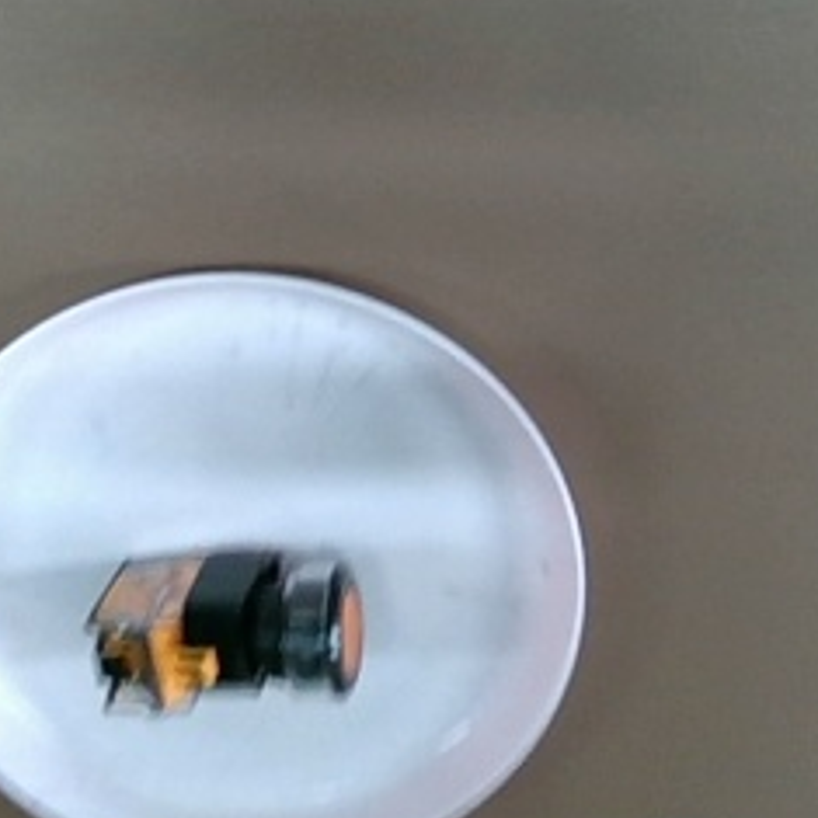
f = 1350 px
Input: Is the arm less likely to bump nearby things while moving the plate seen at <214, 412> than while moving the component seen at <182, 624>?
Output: no
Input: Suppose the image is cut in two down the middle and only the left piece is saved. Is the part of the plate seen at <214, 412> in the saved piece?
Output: yes
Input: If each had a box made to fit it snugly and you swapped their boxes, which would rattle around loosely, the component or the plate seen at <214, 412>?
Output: the component
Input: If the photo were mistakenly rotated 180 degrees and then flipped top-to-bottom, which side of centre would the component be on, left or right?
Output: right
